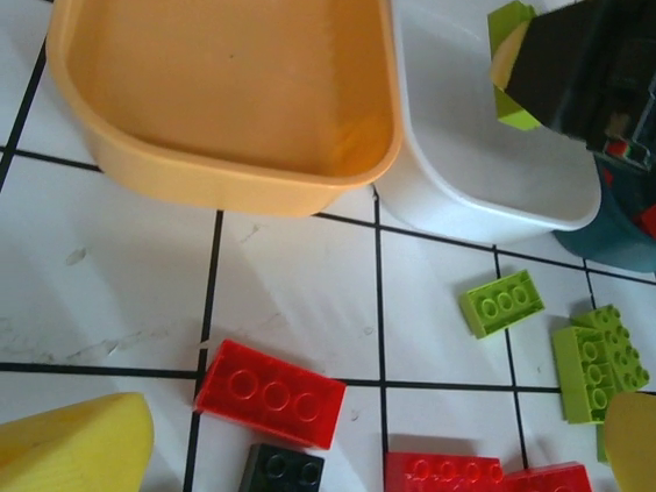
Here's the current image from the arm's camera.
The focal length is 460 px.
Assuming the gripper stays put, which way should the white container at [471, 178] be moved to align with it? Answer left or right.
left
In which direction, left or right, would the dark teal container at [613, 242] need to slide to be horizontally centred in this wrist-camera image?
left
Would 40cm of travel straight ahead put the fingertips short of the dark teal container at [613, 242]? Write 1 for yes and 0 for no.
0
